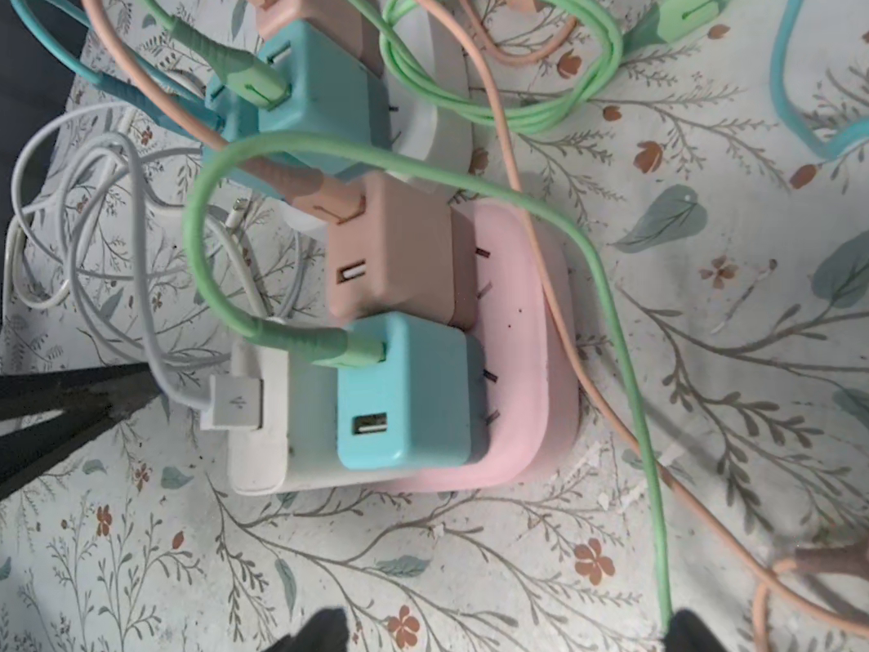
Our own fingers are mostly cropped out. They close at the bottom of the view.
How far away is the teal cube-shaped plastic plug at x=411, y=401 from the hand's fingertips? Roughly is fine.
7 centimeters
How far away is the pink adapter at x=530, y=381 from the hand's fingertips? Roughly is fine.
9 centimeters
